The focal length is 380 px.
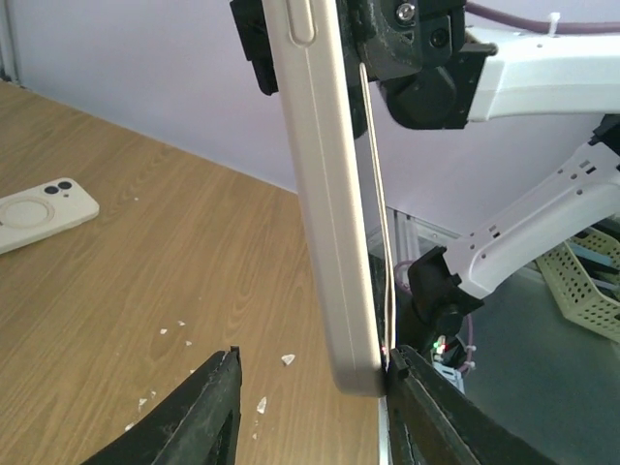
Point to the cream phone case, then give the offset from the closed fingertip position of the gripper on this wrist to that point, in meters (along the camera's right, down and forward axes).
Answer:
(325, 194), offset (0.003, -0.043, -0.020)

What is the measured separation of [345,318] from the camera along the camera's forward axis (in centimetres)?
8.5

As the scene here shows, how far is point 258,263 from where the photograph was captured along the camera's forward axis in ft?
1.822

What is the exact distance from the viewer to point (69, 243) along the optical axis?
0.465 meters

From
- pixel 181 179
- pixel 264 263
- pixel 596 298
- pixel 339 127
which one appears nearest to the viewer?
pixel 339 127

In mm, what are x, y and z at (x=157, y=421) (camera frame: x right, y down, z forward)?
(-25, 30, 62)

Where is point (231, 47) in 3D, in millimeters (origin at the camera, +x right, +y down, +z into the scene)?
(-128, -311, 623)

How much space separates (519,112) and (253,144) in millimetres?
527

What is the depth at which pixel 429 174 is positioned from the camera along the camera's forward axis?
0.731 metres

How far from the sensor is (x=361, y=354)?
8.8 cm

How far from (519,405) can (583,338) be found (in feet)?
0.920

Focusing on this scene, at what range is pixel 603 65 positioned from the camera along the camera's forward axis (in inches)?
10.57

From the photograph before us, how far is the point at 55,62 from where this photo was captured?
67.0cm

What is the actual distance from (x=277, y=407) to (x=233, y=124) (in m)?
0.503

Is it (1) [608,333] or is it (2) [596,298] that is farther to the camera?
(1) [608,333]

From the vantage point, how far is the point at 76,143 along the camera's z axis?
23.30 inches

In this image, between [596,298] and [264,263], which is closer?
[264,263]

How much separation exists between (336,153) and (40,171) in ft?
1.960
